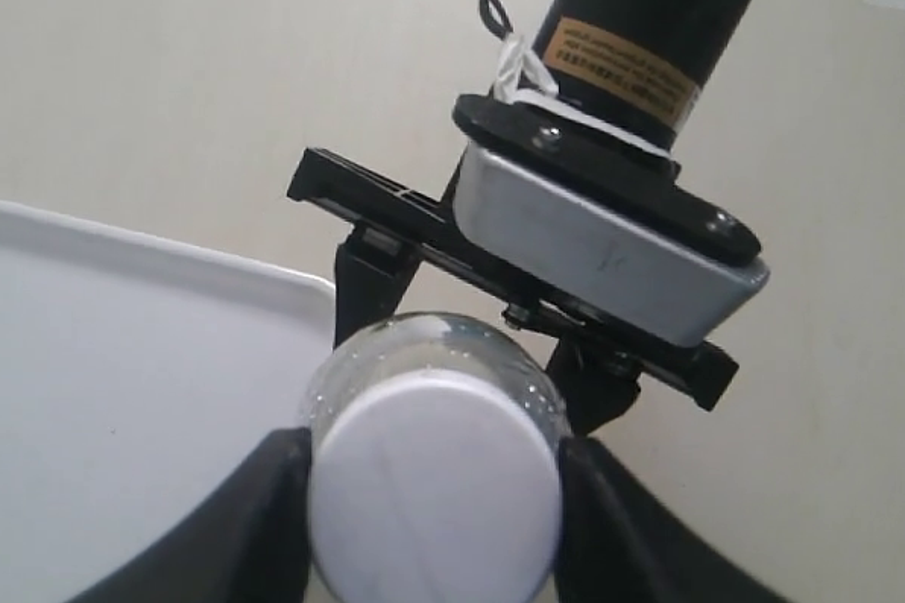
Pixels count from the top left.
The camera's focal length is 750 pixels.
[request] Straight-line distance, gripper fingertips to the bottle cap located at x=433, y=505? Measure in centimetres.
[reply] I'd put it at 2 cm.
